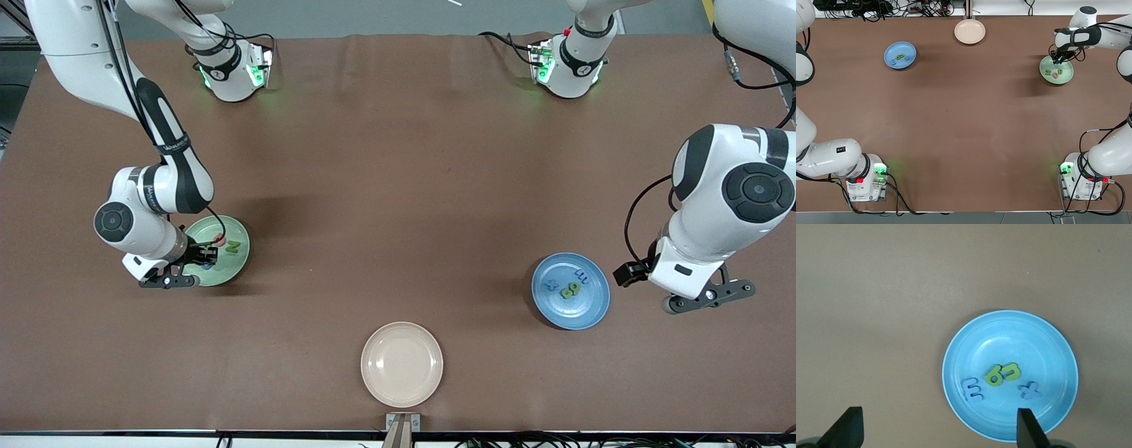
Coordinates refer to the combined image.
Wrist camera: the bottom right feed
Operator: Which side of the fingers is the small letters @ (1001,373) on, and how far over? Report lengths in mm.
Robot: 81mm right.
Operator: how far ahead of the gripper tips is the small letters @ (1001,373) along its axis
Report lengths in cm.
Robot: 24.6cm.
